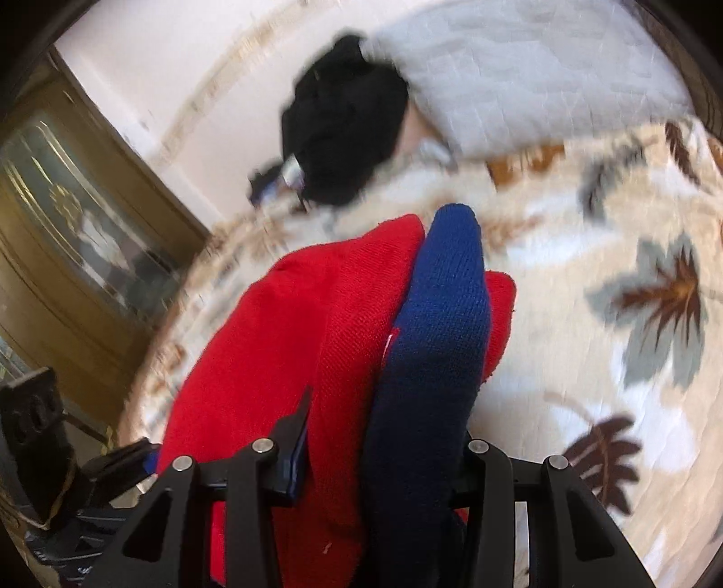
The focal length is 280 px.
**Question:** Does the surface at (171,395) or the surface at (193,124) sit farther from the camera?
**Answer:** It's the surface at (193,124).

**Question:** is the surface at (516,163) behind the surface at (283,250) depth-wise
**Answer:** nope

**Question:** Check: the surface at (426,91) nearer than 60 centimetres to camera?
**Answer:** yep

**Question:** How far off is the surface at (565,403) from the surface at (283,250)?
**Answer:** Roughly 48.1 centimetres in a straight line.

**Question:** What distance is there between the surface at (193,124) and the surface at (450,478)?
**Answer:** approx 131.9 centimetres

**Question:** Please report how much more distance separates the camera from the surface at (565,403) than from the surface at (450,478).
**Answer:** by 7.1 centimetres

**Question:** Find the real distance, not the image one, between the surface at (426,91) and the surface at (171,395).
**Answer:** The distance is about 64.7 centimetres.

